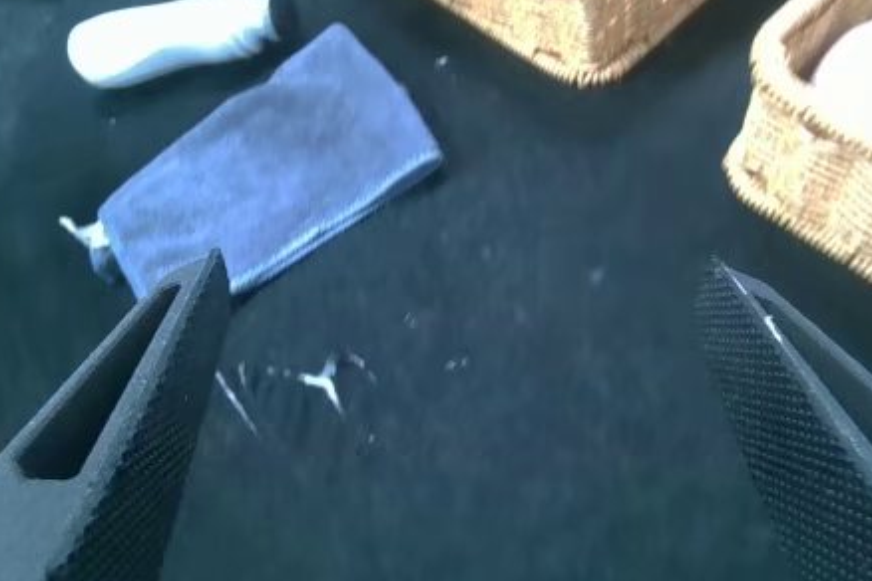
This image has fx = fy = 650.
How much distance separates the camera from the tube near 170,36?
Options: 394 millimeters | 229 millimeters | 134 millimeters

394 millimeters

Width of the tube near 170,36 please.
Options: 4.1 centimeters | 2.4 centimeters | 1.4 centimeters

4.1 centimeters

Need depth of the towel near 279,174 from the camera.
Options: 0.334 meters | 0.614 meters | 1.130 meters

0.334 meters

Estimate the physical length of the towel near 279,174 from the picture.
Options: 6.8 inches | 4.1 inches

6.8 inches

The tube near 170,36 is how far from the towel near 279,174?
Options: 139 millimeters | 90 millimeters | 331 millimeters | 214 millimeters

139 millimeters

